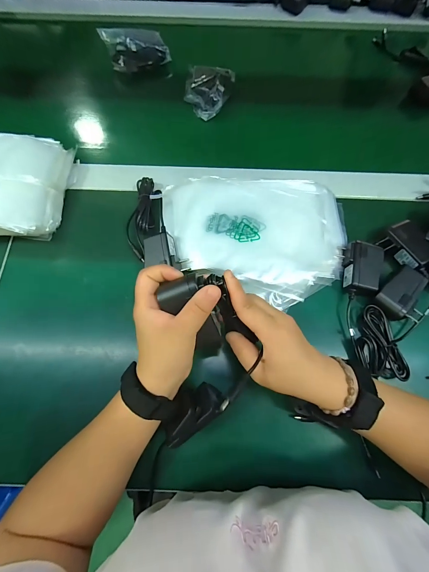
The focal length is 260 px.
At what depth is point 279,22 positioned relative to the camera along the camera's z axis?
0.59m

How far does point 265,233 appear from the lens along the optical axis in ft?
1.19

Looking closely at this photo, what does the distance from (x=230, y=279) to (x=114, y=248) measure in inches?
14.61

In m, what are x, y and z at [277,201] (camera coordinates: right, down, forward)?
(0.091, -0.123, 0.379)

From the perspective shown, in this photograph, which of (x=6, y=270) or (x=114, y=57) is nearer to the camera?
(x=6, y=270)

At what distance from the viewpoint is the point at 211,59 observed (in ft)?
2.32

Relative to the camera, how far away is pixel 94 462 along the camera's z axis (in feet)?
0.81

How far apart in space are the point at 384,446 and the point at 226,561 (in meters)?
0.21

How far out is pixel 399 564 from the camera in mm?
152

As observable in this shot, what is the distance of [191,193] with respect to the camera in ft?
1.29

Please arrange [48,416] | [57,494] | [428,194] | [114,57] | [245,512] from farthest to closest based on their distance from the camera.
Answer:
1. [114,57]
2. [428,194]
3. [48,416]
4. [57,494]
5. [245,512]

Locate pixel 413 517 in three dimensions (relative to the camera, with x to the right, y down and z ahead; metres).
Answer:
(0.152, 0.176, 0.199)

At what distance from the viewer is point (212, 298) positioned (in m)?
0.23

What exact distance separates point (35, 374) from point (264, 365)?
0.958ft

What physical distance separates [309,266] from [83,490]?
33.9 centimetres

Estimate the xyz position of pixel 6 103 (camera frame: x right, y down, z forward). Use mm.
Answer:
(-465, -408, 584)

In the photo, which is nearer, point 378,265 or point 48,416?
point 48,416

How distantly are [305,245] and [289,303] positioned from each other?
3.27 inches

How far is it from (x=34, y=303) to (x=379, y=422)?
495 mm

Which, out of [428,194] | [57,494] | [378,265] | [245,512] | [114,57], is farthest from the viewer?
[114,57]

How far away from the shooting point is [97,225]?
19.88 inches

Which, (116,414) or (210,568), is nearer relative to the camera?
(210,568)

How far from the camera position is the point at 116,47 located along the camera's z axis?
1.666 ft
